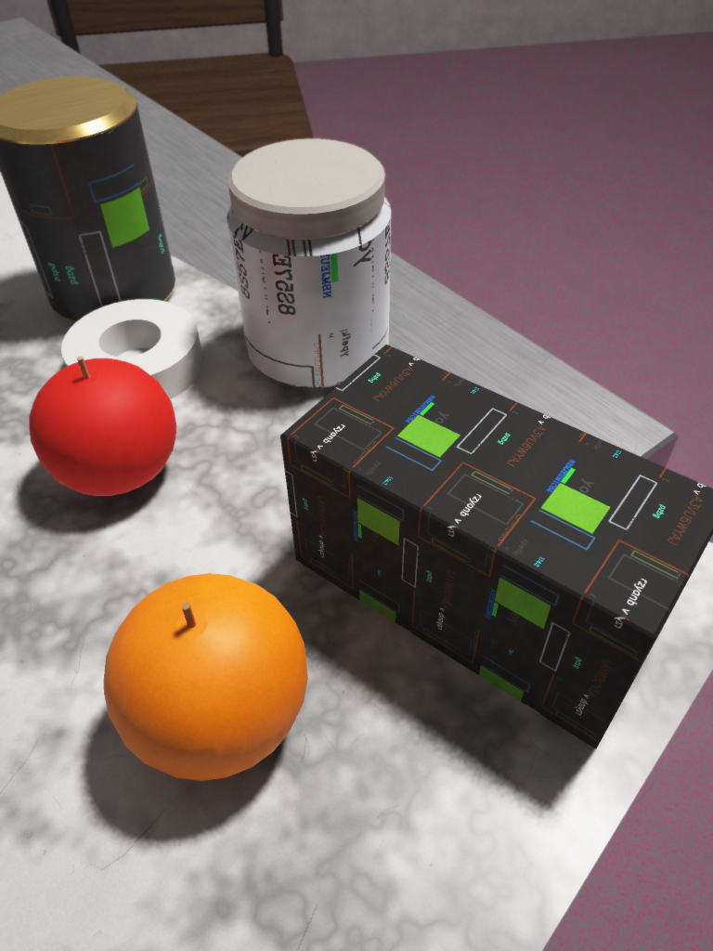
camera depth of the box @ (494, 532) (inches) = 9
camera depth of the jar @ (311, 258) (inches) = 13
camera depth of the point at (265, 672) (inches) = 9
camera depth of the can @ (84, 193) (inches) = 14
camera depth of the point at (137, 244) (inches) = 16
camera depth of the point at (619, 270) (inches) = 69
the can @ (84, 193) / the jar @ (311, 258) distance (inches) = 5
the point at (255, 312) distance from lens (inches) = 14
